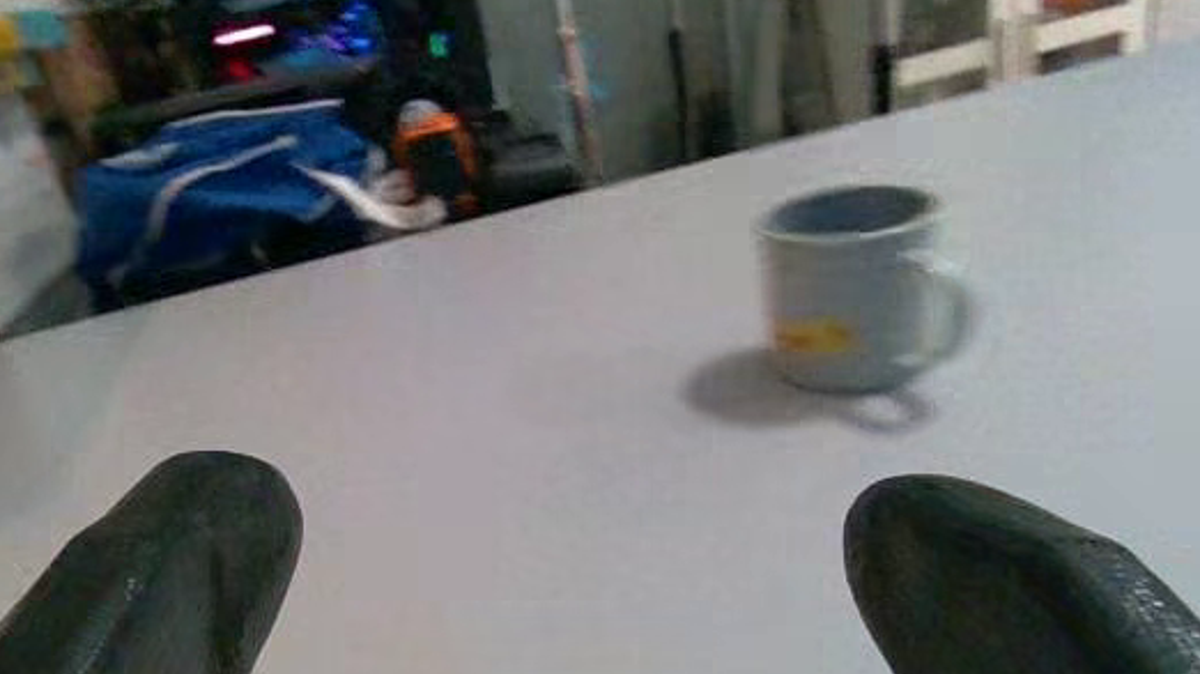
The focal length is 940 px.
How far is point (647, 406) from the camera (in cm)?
44.5
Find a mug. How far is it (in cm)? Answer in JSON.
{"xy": [851, 286], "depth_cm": 38.6}
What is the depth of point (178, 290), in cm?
92.5
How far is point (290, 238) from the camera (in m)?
0.911
